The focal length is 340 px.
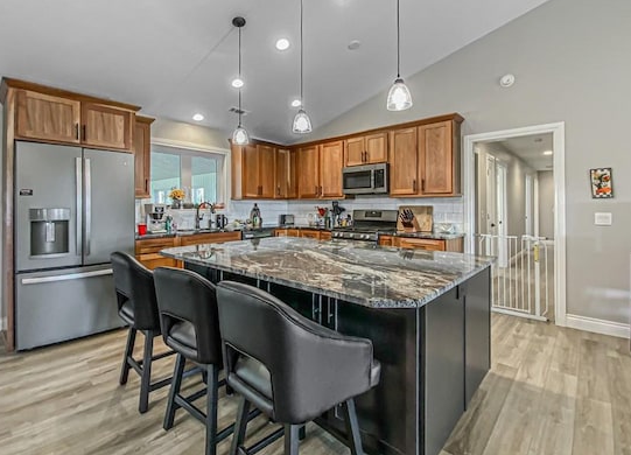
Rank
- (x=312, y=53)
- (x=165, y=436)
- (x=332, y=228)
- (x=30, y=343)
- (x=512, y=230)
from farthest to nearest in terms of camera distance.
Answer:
(x=512, y=230)
(x=332, y=228)
(x=312, y=53)
(x=30, y=343)
(x=165, y=436)

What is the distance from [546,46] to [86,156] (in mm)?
4975

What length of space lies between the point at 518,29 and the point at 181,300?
4587 millimetres

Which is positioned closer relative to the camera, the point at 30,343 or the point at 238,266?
the point at 238,266

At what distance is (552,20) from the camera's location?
12.2ft

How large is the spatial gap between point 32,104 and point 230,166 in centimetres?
282

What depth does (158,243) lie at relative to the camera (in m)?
4.04

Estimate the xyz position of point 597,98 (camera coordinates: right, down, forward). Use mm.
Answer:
(2860, -1314, 3527)

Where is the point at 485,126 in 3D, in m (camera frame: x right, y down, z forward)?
(2.10, -1.26, 4.26)

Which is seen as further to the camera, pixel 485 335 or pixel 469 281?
pixel 485 335

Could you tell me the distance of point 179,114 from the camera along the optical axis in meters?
4.67

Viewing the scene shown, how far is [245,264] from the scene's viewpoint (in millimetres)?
2010

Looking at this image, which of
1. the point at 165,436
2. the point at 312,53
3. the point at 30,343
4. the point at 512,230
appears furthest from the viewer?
the point at 512,230

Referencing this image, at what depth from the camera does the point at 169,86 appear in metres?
3.90

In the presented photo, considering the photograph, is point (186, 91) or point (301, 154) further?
point (301, 154)

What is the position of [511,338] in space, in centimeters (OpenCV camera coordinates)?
(189, 107, 337)

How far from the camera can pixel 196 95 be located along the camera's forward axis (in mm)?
4301

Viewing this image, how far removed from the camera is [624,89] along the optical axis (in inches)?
133

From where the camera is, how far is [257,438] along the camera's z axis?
75.4 inches

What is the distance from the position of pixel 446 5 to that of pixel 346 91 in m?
1.70

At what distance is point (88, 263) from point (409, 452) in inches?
126

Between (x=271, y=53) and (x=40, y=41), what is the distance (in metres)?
2.13

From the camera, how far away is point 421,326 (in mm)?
1521
